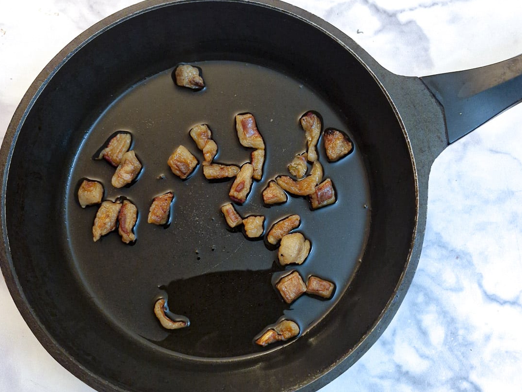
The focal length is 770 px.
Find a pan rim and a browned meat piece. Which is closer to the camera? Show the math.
Pan rim: pixel (4, 234), depth ≈ 47.1 cm
Browned meat piece: pixel (311, 133), depth ≈ 53.3 cm
Depths: 47.1 < 53.3
Closer: pan rim
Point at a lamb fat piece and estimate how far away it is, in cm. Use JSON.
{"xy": [127, 221], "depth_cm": 52.1}
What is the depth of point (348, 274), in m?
0.531
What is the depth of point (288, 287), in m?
0.518
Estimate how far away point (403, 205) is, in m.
0.501
